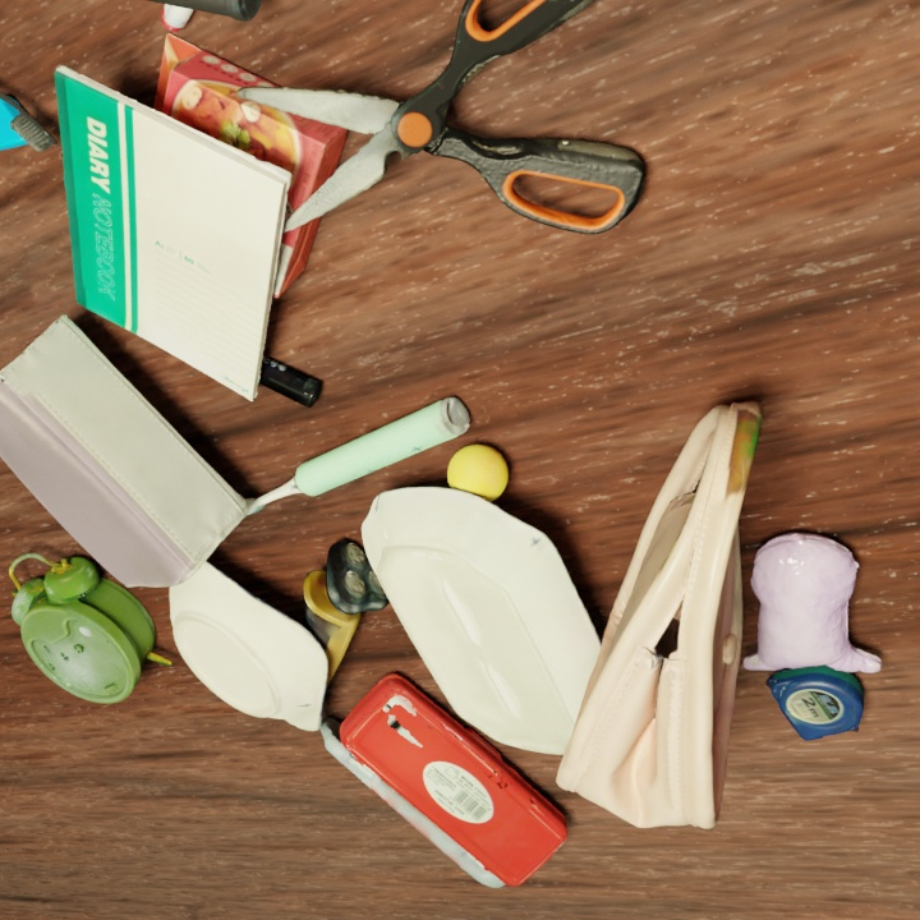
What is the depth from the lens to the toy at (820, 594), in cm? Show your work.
Edges: (812, 533), (812, 666)
Real size parallel to the image plane ≈ 8.4 cm
Size in pixels = 666 - 533 = 133 px
Focal length ≈ 1170 px
Distance = focal length · real size / size in pixels = 1170 · 8.4 / 133 = 73.9 cm
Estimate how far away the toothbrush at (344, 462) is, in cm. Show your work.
Edges: (249, 504), (469, 411)
Real size parallel to the image plane ≈ 17.1 cm
Size in pixels = √((469 - 249)² + (504 - 411)²) = 239 px
Distance = focal length · real size / size in pixels = 1170 · 17.1 / 239 = 83.7 cm
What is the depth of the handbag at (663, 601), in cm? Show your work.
Edges: (714, 407), (650, 827)
Real size parallel to the image plane ≈ 24.6 cm
Size in pixels = √((714 - 650)² + (827 - 407)²) = 425 px
Distance = focal length · real size / size in pixels = 1170 · 24.6 / 425 = 67.7 cm
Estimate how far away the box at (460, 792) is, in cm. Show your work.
Edges: (359, 702), (543, 863)
Real size parallel to the image plane ≈ 20.7 cm
Size in pixels = √((543 - 359)² + (863 - 702)²) = 244 px
Distance = focal length · real size / size in pixels = 1170 · 20.7 / 244 = 99.3 cm
